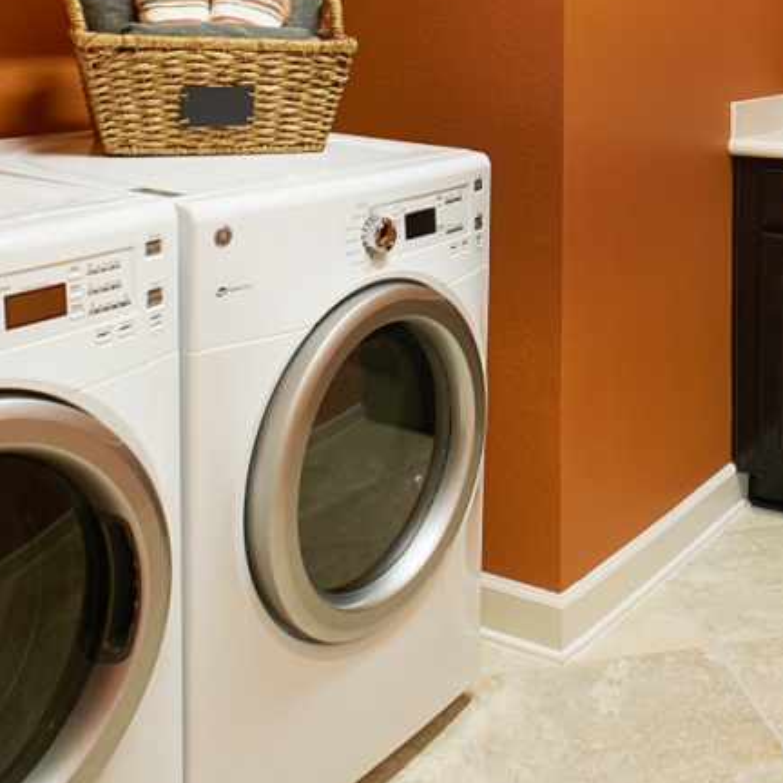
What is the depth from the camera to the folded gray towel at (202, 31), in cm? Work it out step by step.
Edges: (124, 27), (311, 33)
Actual size across the view ≈ 29.6 cm
Size in the image = √((311 - 124)² + (33 - 27)²) = 187 px
Focal length ≈ 1250 px
Depth = focal length × actual size / size in the image = 1250 × 29.6 / 187 = 197.9 cm
